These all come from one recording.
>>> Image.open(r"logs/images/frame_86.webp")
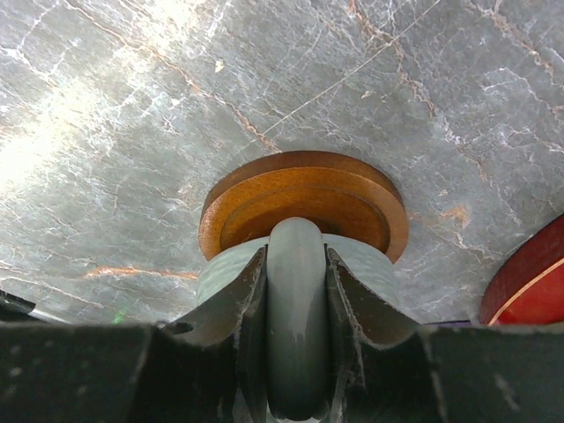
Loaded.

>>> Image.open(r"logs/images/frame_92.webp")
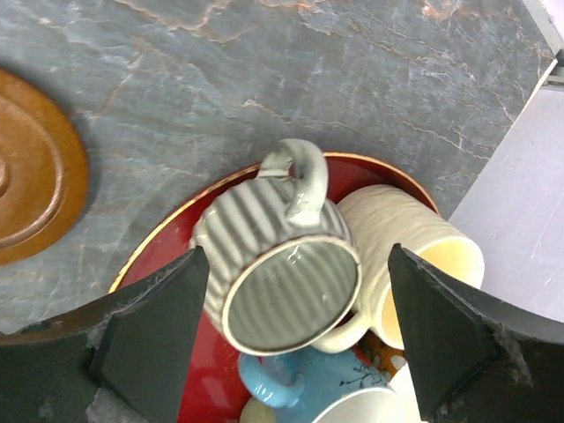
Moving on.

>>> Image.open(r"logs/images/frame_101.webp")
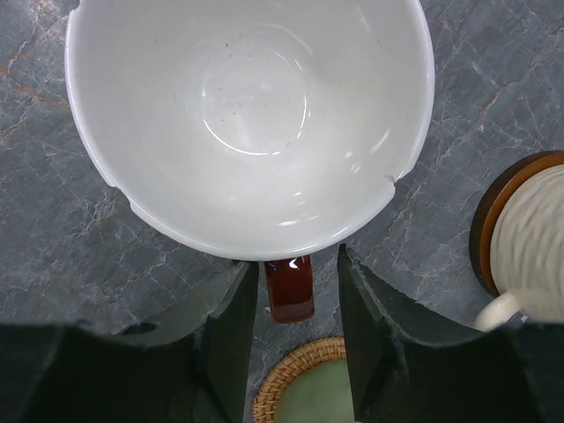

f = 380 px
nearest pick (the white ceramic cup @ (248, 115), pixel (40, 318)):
white ceramic cup @ (248, 115)
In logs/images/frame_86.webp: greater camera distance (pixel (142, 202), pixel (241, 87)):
pixel (142, 202)
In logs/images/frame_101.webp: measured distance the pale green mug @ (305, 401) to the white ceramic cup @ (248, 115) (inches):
6.1
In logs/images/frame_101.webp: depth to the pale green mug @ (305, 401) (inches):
8.1
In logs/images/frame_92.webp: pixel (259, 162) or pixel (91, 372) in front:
pixel (91, 372)
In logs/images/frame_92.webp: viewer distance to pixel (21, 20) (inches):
7.4
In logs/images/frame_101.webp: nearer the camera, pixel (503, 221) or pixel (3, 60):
pixel (3, 60)
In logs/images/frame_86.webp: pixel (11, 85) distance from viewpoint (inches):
5.8
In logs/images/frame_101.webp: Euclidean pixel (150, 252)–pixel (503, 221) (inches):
8.1
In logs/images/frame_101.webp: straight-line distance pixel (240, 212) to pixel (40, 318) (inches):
6.0
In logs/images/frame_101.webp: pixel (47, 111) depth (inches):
7.6
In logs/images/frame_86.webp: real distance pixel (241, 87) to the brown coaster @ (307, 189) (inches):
2.1
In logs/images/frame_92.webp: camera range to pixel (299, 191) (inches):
7.4
